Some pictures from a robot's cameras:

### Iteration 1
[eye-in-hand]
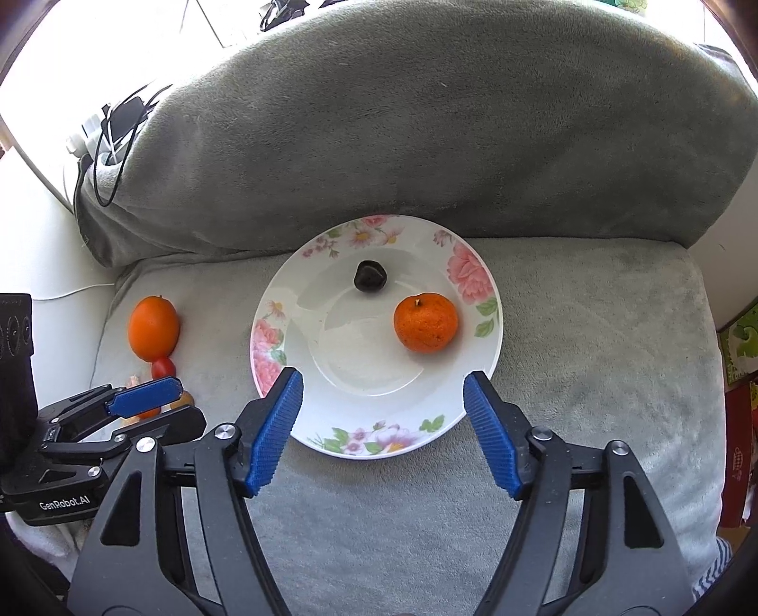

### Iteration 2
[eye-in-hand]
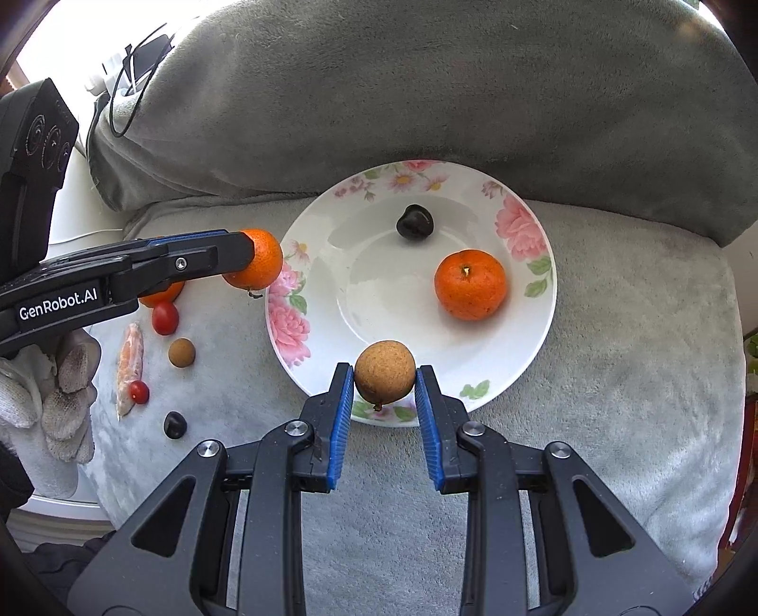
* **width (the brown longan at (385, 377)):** 0.027 metres
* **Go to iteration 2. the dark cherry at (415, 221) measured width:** 0.023 metres
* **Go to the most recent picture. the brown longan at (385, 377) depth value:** 0.111 metres
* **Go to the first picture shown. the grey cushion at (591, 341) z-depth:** 0.166 metres
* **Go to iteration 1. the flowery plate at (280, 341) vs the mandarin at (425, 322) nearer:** the mandarin
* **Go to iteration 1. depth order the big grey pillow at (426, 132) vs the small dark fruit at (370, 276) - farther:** the small dark fruit
